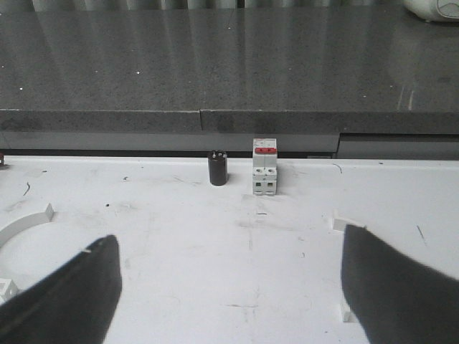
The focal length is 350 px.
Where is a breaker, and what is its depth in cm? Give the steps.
Pixel: (263, 170)
Edge pixels: (265, 138), (265, 194)
Span in the image = 194 - 138 = 56 px
Actual span ≈ 8.6 cm
Distance from the camera = focal length × actual span / span in the image = 350 × 8.6 / 56 = 53.8 cm
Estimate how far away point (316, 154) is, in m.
0.61
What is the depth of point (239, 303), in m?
0.40
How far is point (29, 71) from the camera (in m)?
0.71
